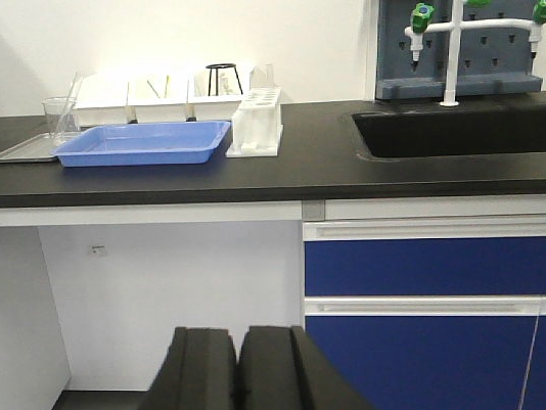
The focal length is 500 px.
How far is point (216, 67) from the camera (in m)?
1.304
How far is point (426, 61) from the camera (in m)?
1.356
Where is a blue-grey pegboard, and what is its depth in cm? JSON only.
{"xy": [496, 56], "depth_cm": 133.1}
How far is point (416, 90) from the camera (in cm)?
131.0
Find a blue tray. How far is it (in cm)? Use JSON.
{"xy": [169, 150], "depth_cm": 92.2}
